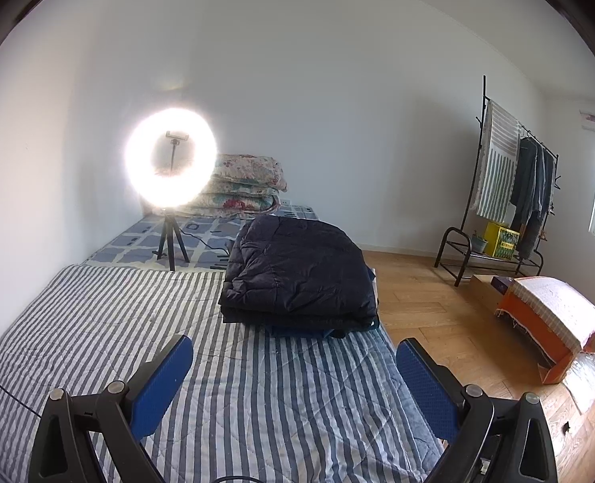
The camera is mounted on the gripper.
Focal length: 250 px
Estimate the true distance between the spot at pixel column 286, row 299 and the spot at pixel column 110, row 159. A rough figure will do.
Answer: 0.86 meters
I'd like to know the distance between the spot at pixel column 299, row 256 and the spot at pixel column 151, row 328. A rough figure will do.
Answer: 0.37 meters
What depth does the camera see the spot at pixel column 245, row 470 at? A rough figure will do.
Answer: 0.22 meters
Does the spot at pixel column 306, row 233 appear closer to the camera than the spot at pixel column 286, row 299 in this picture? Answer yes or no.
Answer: no
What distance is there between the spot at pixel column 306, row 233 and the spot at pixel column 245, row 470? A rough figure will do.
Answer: 0.53 meters
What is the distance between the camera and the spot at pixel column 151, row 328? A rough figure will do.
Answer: 0.45 meters
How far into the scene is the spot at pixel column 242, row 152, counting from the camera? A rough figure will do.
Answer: 1.61 meters
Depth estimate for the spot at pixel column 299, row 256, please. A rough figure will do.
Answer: 0.52 meters
